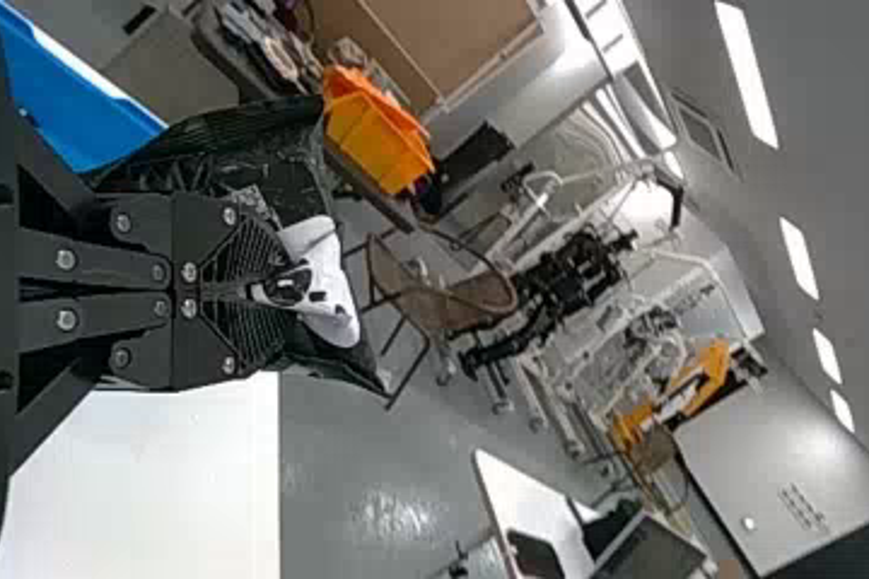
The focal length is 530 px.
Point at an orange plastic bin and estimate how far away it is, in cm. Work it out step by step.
Location: (372, 143)
Endpoints: (324, 89), (423, 174)
Apparent size = √((423 - 324)² + (174 - 89)²) = 130 px
Physical size ≈ 35.5 cm
Depth = focal length × physical size / apparent size = 530 × 35.5 / 130 = 144.7 cm
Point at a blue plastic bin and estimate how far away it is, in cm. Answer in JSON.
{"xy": [66, 90], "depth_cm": 49.9}
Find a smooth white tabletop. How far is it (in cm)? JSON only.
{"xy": [167, 481], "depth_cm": 39.6}
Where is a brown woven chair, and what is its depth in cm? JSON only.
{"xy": [462, 302], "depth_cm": 196.6}
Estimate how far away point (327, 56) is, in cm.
320.2
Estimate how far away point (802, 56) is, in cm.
301.9
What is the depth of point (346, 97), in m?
1.370
